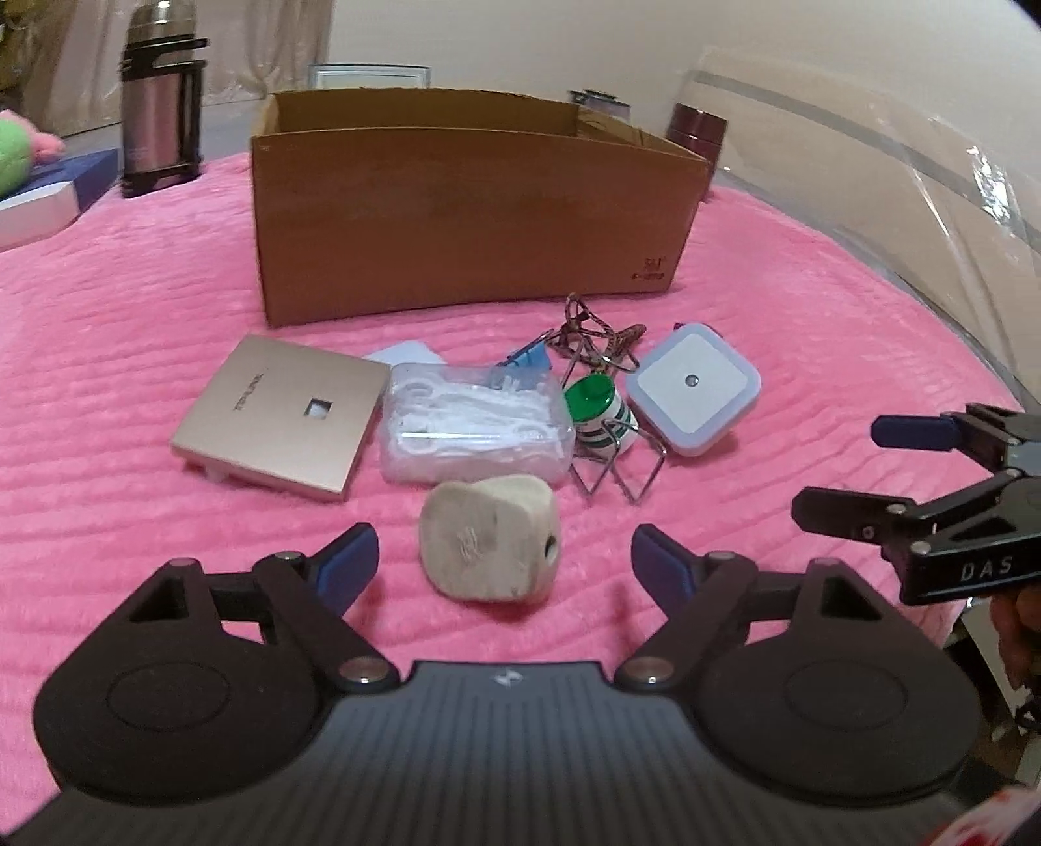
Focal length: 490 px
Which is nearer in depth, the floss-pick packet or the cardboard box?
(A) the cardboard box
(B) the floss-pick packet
B
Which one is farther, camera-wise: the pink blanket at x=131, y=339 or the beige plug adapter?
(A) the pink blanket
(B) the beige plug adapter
A
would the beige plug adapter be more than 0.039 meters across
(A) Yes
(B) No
A
